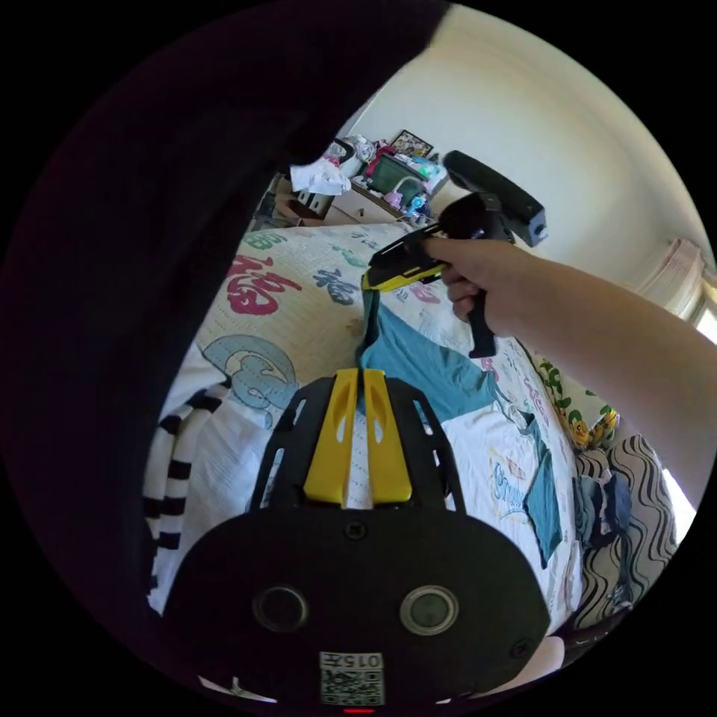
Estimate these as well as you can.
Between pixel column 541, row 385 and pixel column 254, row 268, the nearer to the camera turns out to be pixel column 254, row 268.
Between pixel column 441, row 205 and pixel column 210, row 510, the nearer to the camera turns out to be pixel column 210, row 510.
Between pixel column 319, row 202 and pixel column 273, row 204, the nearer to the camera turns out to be pixel column 273, row 204.
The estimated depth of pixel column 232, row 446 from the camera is 153 millimeters.
